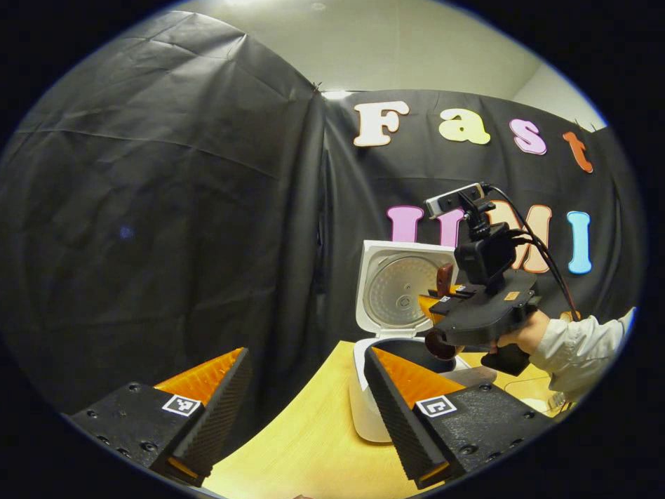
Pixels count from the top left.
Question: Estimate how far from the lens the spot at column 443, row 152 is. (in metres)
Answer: around 0.800 m

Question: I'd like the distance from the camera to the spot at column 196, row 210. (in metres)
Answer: around 0.405 m

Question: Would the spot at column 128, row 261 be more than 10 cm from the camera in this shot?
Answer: yep

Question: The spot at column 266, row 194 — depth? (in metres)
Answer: around 0.630 m

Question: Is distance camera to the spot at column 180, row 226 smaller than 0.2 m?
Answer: nope

